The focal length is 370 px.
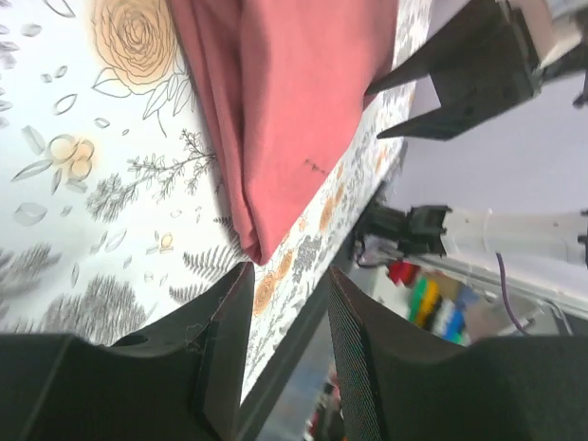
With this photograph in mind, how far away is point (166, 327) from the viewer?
0.270ft

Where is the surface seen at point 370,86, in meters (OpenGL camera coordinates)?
(0.071, 0.124, -0.346)

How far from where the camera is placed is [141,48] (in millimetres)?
136

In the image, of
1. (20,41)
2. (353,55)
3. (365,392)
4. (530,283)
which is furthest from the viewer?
(530,283)

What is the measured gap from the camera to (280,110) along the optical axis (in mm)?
204

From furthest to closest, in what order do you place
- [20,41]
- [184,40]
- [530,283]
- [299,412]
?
[530,283], [299,412], [184,40], [20,41]

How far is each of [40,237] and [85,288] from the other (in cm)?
3.2

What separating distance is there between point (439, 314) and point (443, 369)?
122.40 inches

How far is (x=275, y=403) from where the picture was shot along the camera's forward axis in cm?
49.0

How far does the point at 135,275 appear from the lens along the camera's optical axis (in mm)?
169

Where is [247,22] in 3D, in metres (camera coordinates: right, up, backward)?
(-0.019, 0.080, -0.151)

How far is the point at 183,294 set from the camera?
210 millimetres

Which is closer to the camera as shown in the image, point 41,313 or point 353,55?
point 41,313

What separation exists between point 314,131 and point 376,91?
12.9cm

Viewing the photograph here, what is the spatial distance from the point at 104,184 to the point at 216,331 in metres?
0.088

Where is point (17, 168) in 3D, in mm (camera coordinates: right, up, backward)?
(-82, 15, -108)

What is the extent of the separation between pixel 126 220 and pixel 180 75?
65 mm

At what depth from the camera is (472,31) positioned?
0.972 ft

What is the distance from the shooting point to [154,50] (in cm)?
14.1

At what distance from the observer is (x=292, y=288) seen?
406 millimetres

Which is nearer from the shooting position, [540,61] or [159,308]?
[159,308]

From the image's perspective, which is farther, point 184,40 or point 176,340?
point 184,40

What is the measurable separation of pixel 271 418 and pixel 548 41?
0.510m
